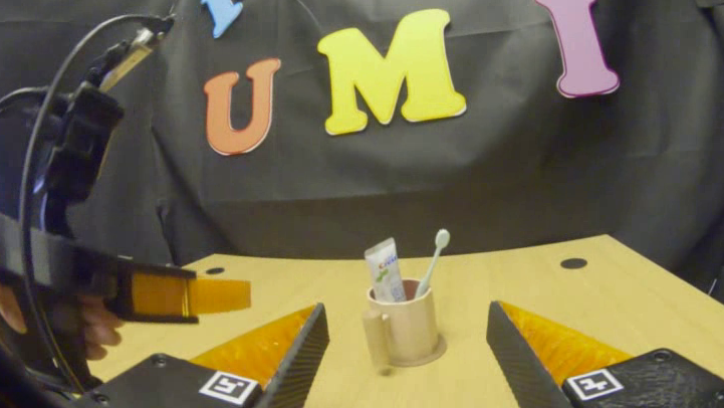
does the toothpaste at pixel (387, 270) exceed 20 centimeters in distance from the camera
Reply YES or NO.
YES.
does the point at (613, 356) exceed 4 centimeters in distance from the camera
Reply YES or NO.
YES.
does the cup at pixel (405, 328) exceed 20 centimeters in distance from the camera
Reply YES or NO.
YES.
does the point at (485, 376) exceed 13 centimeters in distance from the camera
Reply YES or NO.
YES.
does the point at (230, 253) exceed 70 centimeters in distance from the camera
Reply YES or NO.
YES.
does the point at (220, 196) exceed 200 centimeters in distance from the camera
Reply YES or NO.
NO.
